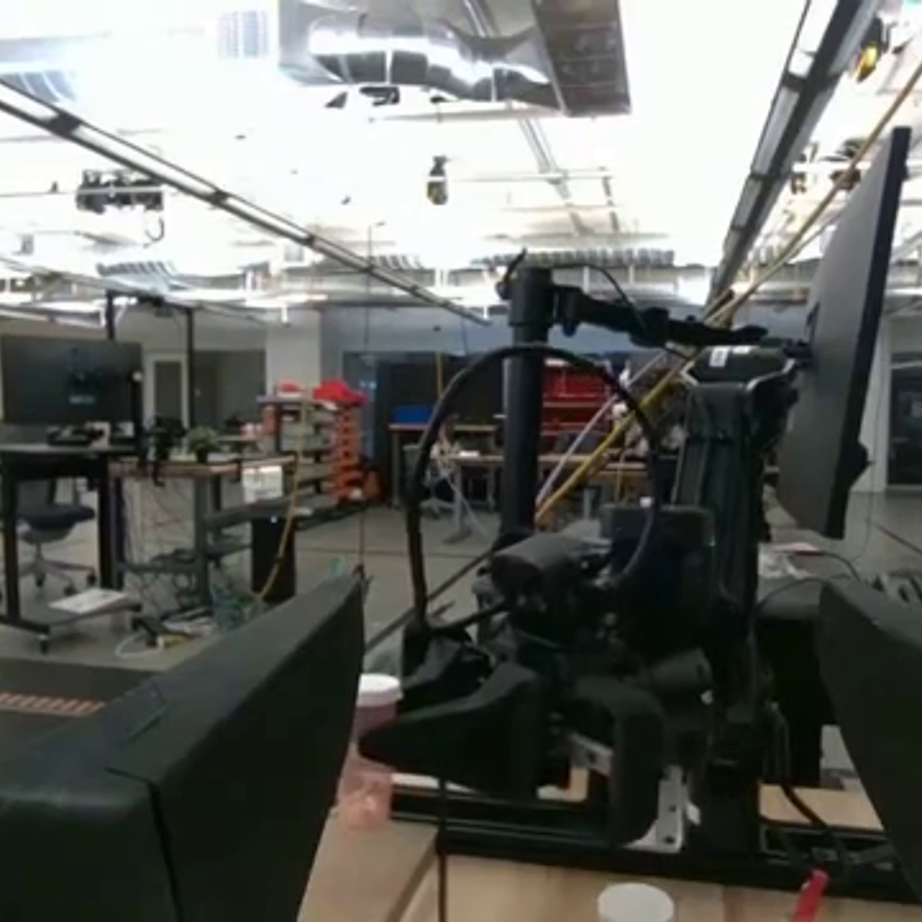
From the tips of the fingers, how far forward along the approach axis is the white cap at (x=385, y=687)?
224 millimeters
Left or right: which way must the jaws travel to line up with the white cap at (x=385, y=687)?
Left
